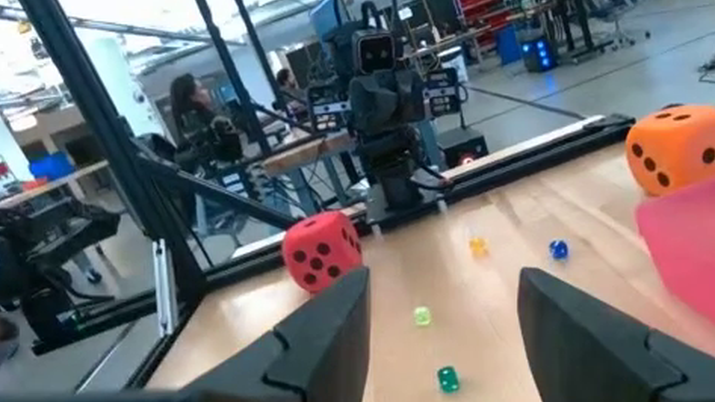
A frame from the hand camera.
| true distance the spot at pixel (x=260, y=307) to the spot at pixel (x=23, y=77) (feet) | 16 |
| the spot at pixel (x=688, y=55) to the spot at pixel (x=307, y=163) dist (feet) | 13 |
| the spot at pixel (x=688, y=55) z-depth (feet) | 13 |
